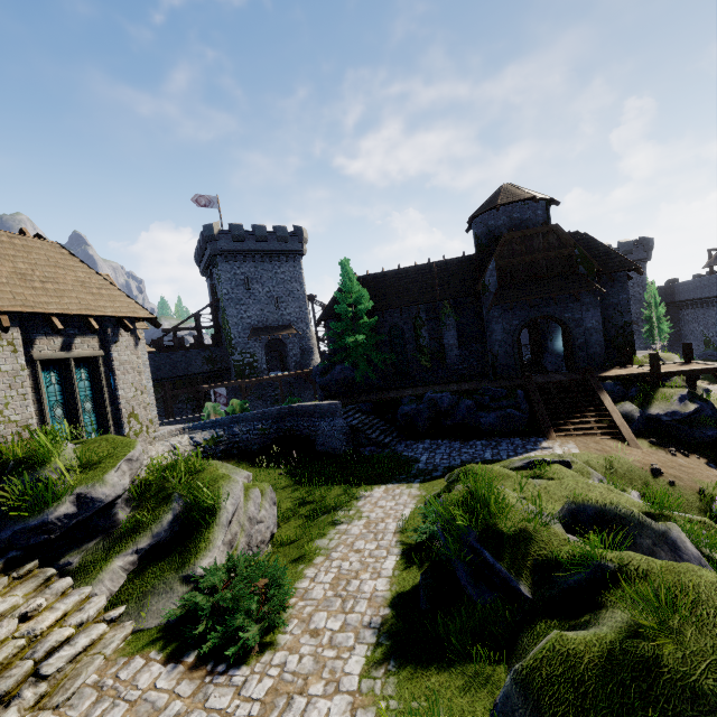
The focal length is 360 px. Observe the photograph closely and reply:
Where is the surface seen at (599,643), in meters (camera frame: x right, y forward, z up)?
(2.79, 4.14, -3.29)

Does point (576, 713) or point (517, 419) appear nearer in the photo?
point (576, 713)

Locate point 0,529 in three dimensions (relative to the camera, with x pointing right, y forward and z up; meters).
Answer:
(-6.81, 6.82, -3.25)

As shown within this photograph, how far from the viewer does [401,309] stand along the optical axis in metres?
26.7

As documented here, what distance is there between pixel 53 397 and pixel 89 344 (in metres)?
2.20

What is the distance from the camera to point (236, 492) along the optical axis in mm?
9047

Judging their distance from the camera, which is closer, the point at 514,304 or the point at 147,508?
the point at 147,508

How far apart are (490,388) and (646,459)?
7353 mm

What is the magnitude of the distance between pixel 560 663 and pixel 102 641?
7019 mm

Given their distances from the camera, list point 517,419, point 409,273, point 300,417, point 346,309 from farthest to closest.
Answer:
point 409,273 > point 346,309 > point 300,417 > point 517,419

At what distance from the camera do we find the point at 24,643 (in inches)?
216

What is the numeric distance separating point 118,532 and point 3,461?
11.5 ft

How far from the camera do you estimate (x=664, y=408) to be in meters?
16.4

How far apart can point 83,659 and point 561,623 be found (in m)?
7.32

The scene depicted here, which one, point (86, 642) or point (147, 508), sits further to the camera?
point (147, 508)

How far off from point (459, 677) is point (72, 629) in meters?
6.24

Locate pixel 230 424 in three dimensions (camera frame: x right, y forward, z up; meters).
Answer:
(-6.98, 19.50, -3.56)

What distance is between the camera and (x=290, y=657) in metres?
5.82

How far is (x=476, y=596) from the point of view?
604 cm

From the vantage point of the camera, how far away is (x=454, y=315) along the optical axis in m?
26.0

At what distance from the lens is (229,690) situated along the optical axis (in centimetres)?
530

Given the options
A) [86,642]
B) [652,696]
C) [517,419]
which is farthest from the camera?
[517,419]

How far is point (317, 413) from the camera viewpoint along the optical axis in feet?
65.4
